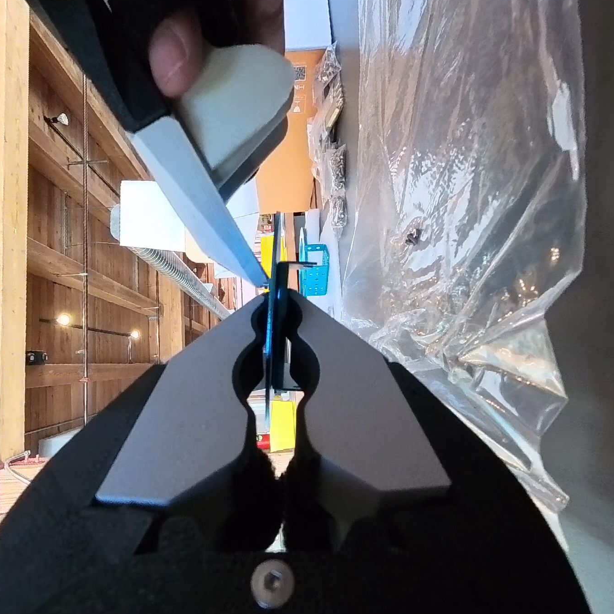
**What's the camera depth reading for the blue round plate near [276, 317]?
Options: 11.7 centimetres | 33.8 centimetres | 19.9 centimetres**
11.7 centimetres

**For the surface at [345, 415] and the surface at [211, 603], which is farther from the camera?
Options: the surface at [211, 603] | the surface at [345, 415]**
the surface at [345, 415]

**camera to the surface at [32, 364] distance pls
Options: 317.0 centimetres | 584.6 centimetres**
317.0 centimetres

